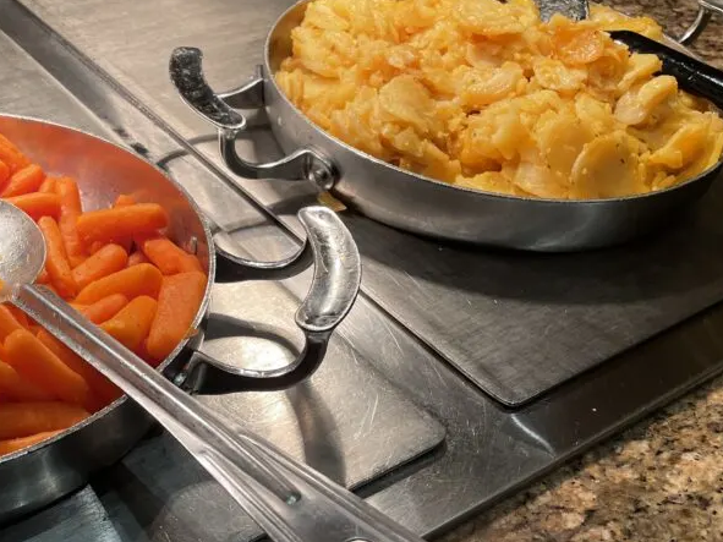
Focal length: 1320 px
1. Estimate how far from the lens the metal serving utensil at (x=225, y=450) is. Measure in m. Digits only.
0.571
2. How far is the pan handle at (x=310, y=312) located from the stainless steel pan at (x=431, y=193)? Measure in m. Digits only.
0.195
